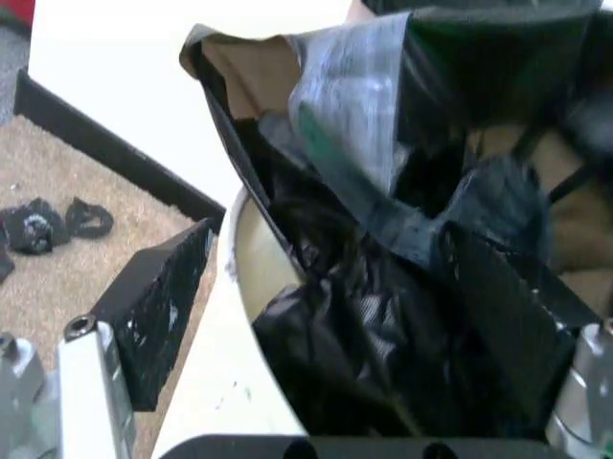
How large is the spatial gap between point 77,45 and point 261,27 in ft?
0.943

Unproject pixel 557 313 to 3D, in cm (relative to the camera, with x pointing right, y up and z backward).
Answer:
(6.4, -1.5, -7.8)

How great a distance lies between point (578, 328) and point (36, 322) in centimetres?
47.6

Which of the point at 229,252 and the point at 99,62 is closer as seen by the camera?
the point at 229,252

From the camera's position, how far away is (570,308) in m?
0.080

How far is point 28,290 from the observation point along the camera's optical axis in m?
0.371

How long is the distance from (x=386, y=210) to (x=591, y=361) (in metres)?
0.072

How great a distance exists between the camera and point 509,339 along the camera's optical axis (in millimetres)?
91

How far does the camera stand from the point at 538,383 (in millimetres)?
81

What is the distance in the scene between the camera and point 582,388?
7.2 centimetres

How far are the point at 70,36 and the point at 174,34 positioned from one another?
0.522 feet

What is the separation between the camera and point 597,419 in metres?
0.070

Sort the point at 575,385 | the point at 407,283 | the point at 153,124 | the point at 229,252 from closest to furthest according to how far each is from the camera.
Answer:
the point at 575,385 < the point at 407,283 < the point at 229,252 < the point at 153,124

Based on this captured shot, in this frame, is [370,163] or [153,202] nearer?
[370,163]

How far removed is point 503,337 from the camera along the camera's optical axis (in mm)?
93

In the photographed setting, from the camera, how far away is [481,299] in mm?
103

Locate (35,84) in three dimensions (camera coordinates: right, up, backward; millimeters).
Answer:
(-431, 177, -492)

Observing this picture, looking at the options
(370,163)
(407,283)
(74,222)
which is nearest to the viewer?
(370,163)

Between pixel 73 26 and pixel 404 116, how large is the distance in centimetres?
55.8

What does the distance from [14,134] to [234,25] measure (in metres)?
0.363

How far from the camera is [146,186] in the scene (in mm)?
562

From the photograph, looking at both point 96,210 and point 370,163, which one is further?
point 96,210

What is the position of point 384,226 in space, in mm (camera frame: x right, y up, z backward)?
(34, 2, -132)
